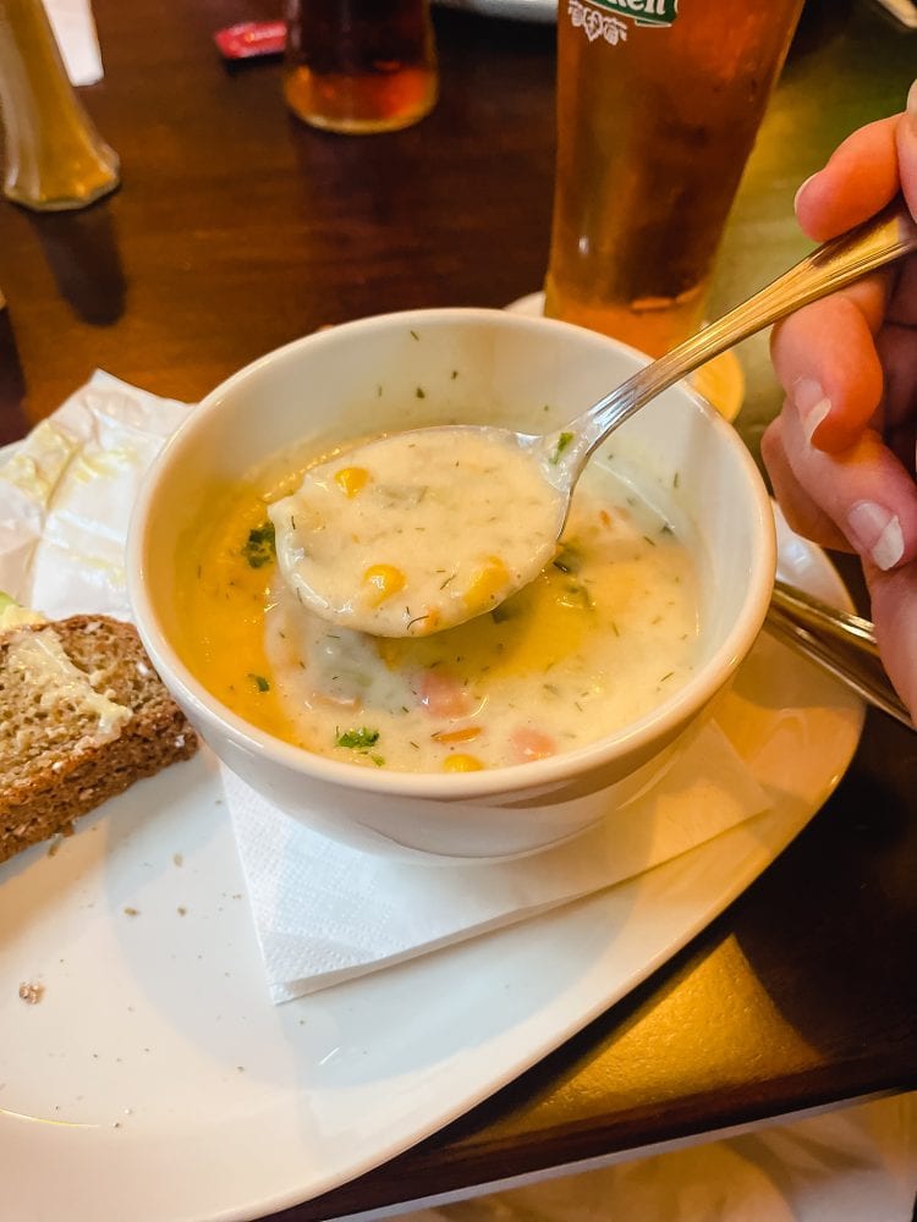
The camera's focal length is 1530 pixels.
From where the picture was taken, the white paper napkin near x=459, y=901 is about 294 millimetres away.
From where the picture was taken, the bowl of soup near x=476, y=681 is about 302 millimetres away.
From where the picture was taken, the spot at pixel x=236, y=563 is about 325 millimetres away.
From where the picture was taken, the spot at pixel x=905, y=864 is about 308 millimetres away.
From where the picture was taken, the spot at pixel x=287, y=926 is about 293 millimetres away.
From where the picture was taken, the spot at pixel x=23, y=550 is about 362 millimetres away.
The distance separating the spot at pixel x=905, y=864 and the spot at pixel x=287, y=926 is roughly 124 millimetres.
